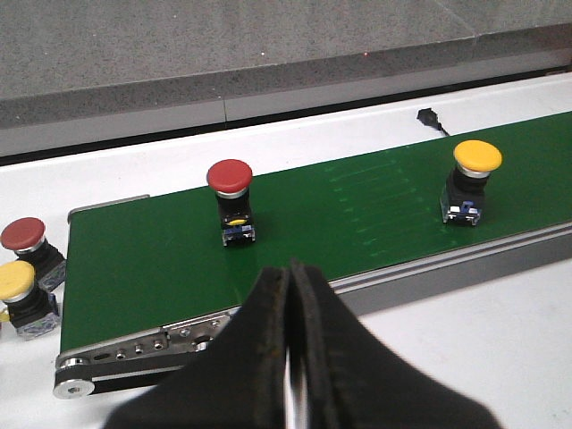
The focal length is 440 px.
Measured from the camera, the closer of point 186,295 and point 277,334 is point 277,334.
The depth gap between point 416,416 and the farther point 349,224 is 14.6 in.
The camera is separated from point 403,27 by 26.1 in.
